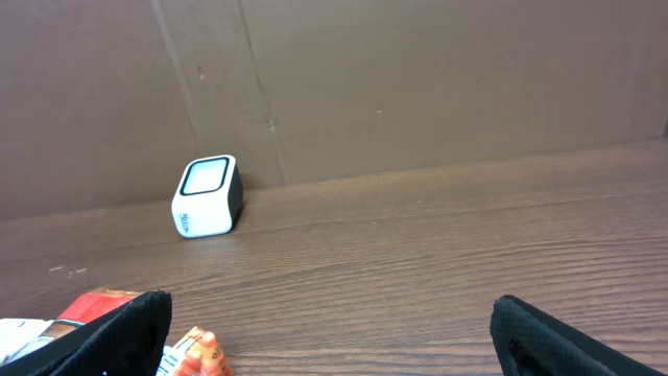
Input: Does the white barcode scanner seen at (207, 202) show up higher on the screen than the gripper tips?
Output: Yes.
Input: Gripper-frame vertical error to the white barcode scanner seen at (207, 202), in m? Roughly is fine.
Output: Go 0.16 m down.
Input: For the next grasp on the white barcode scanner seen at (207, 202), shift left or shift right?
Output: Easy: left.
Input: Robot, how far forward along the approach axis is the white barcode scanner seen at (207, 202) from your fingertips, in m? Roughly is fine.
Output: Something like 0.38 m.
